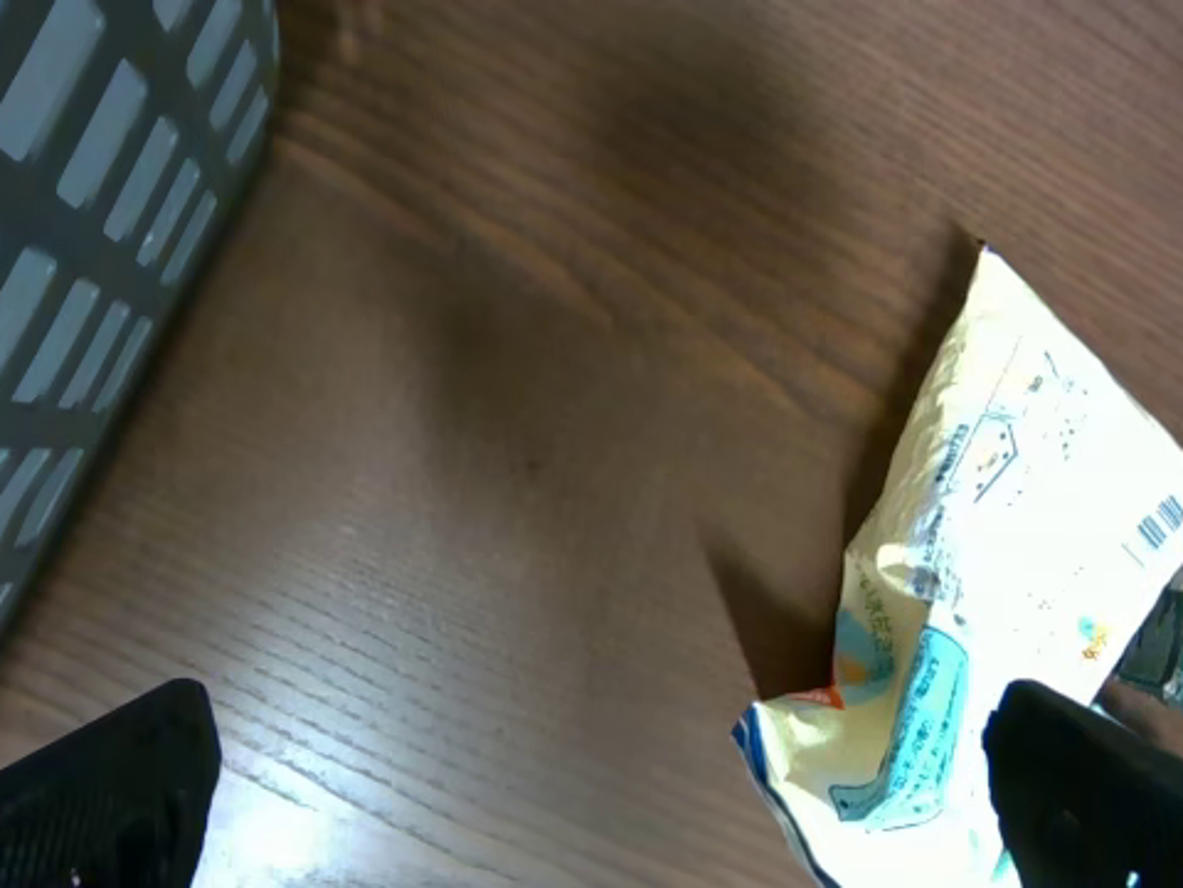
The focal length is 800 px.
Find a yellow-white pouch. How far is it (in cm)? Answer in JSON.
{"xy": [1046, 509], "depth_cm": 24.9}
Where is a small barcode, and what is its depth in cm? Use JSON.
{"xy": [1166, 519], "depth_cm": 26.5}
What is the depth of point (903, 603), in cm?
23.5
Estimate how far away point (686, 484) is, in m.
0.28
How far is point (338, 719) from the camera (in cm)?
25.3
